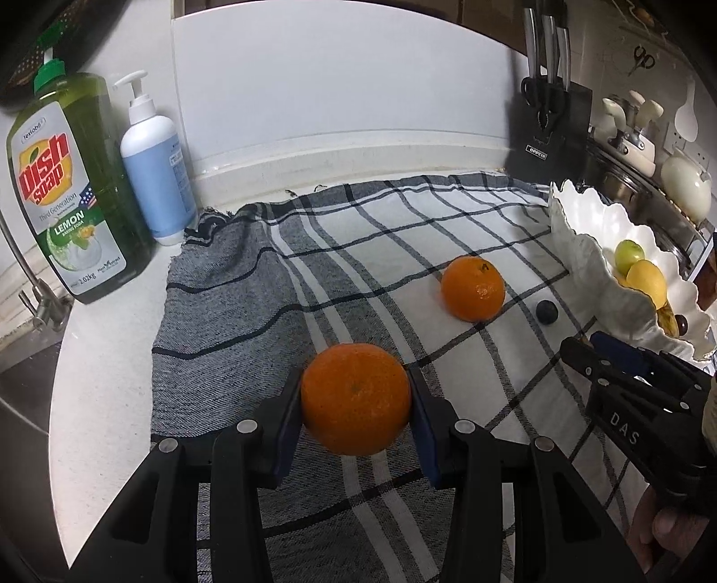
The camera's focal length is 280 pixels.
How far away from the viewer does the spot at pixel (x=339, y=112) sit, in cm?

The spot at pixel (x=339, y=112) sits about 28.1 centimetres away.

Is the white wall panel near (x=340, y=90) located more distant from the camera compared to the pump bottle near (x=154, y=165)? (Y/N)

Y.

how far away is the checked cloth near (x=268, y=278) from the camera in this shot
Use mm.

Somewhere near 197 millimetres.

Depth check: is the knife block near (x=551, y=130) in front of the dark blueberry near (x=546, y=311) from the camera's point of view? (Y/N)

N.

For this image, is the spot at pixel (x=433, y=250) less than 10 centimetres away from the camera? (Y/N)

N.

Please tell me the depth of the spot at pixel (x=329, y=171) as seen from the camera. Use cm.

About 31.9 centimetres from the camera.

